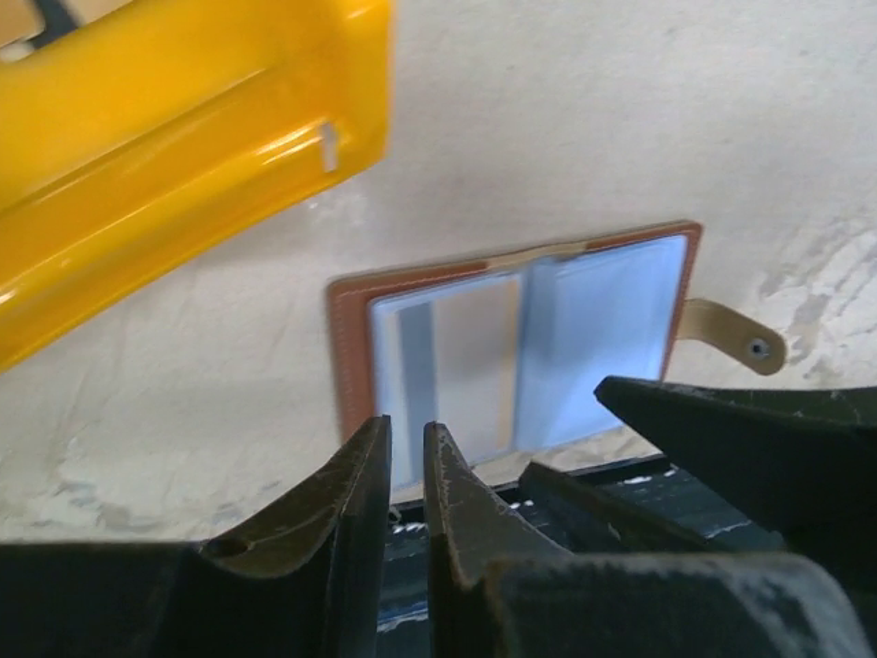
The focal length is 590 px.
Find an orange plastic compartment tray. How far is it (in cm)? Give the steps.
Location: (67, 165)
Opposite edges: (32, 53), (146, 281)
Span in pixels = √((146 − 32)² + (281 − 53)²) = 255 px
Actual span ≈ 5.8 cm
Distance = focal length × actual span ÷ span in pixels = 590 × 5.8 ÷ 255 = 13.4 cm
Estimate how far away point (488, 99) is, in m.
0.187
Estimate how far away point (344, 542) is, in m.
0.075
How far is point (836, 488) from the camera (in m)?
0.164
